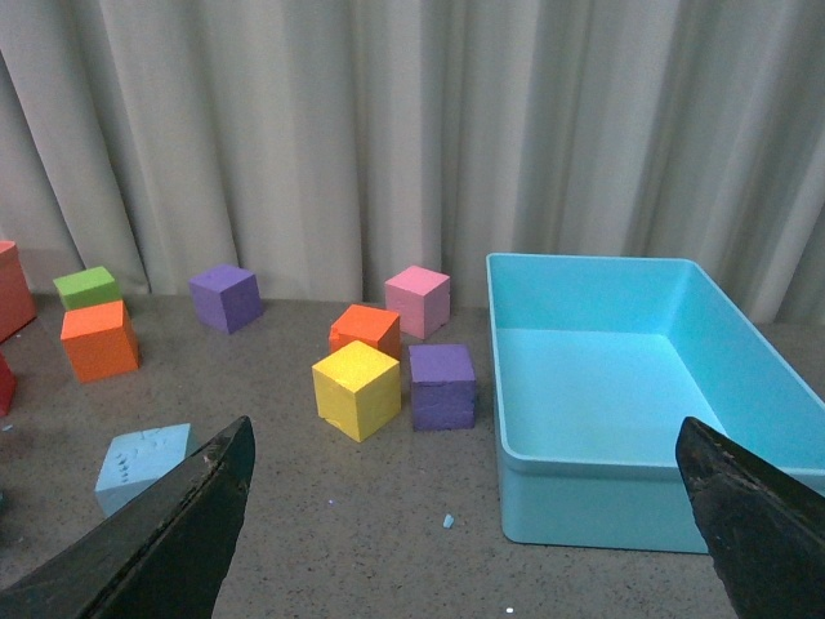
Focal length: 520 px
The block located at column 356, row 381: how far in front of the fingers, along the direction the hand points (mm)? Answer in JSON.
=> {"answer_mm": 295}
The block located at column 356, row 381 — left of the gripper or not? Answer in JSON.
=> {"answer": true}
